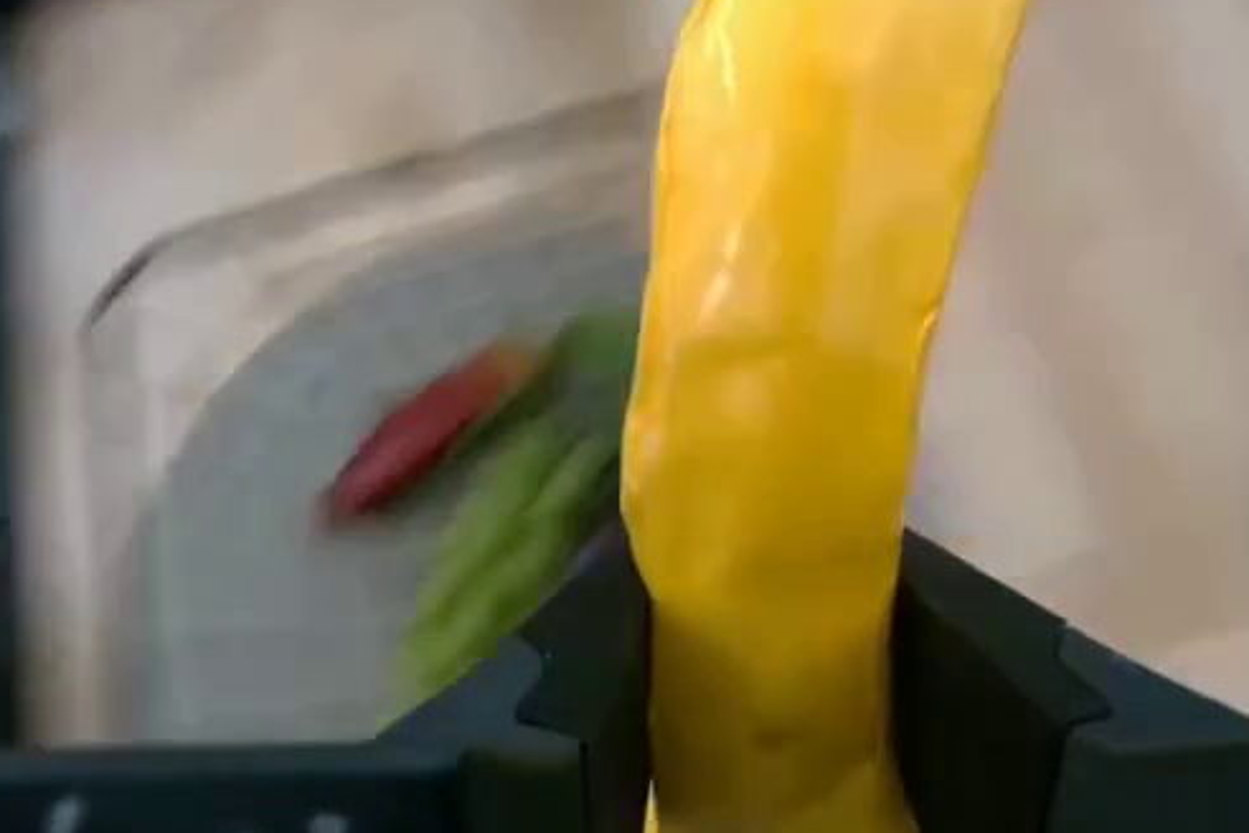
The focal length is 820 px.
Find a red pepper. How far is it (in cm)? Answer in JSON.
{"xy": [404, 448], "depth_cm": 36.1}
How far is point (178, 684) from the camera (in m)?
0.37
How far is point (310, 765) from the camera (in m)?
0.03
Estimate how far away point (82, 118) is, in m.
0.48
